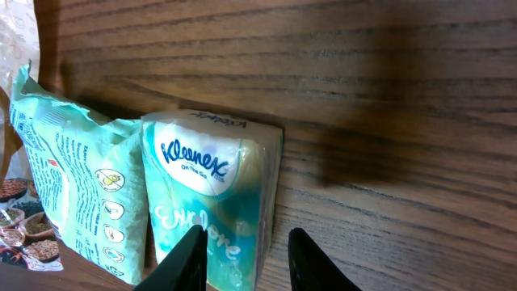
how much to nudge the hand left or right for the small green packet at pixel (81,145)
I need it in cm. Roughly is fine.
7 cm to the left.
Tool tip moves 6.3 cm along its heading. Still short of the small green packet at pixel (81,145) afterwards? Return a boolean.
False
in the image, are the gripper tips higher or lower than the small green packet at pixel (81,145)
Lower.
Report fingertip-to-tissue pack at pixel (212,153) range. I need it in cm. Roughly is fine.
About 4 cm.
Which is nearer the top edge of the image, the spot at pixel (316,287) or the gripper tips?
The gripper tips.
